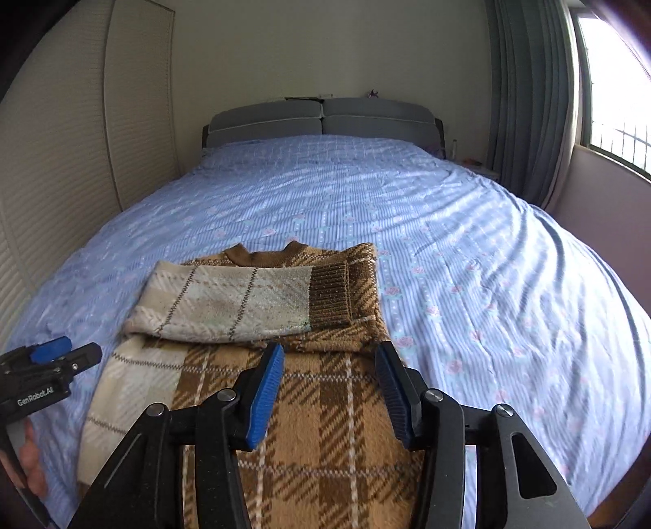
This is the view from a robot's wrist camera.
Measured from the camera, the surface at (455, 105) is one hundred sixty-three centimetres away.
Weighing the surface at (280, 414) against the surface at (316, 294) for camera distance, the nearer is the surface at (280, 414).
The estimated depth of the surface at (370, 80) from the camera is one hundred fifty-eight centimetres.
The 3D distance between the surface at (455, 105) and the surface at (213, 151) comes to two hundred eight centimetres.
